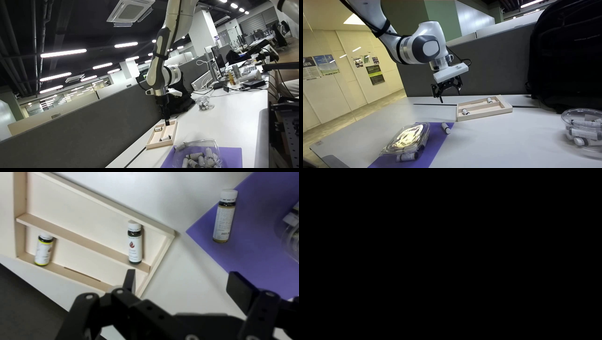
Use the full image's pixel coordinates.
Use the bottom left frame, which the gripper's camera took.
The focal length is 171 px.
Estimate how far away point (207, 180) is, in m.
0.249
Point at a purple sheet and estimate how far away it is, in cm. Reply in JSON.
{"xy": [252, 269], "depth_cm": 31.8}
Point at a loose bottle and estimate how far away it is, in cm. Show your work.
Pixel: (224, 220)
Edges: (220, 242), (229, 189)
Apparent size = sqrt((229 - 220)^2 + (242 - 189)^2) = 54 px
Actual size: about 8.3 cm
Distance from the camera = focal length * actual size / apparent size = 171 * 8.3 / 54 = 26.3 cm
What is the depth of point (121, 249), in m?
0.320
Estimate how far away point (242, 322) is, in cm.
8.8
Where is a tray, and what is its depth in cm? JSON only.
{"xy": [89, 220], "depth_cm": 29.7}
